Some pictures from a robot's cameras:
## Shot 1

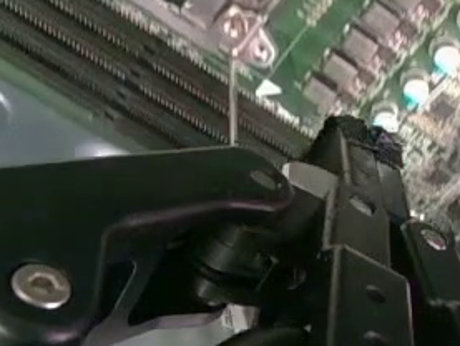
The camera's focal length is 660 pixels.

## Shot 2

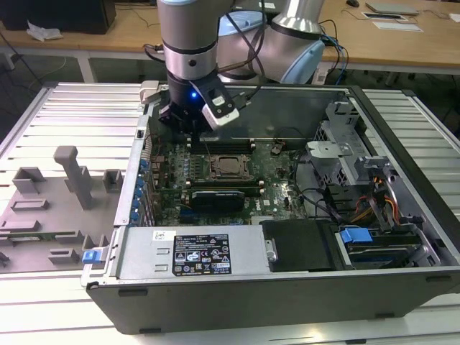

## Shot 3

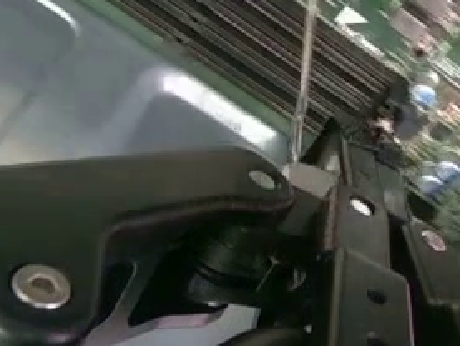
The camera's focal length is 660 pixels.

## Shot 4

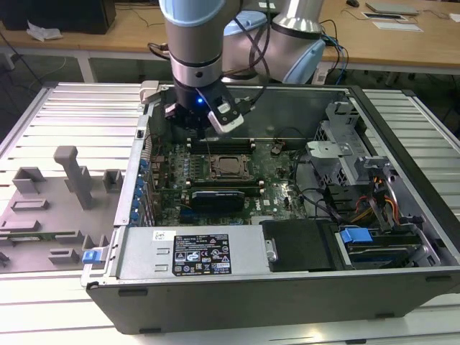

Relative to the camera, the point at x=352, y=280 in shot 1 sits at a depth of 9.0 centimetres.
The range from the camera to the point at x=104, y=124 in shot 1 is 24.0 centimetres.
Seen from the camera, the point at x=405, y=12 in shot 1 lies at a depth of 19.0 centimetres.
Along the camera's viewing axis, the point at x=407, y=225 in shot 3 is 12.3 centimetres out.
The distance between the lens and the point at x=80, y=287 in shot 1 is 7.4 centimetres.
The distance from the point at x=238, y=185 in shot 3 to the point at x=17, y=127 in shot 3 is 11.7 centimetres.
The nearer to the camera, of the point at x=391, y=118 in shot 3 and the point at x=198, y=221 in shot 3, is the point at x=198, y=221 in shot 3.
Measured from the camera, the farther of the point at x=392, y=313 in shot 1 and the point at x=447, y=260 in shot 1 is the point at x=447, y=260 in shot 1.
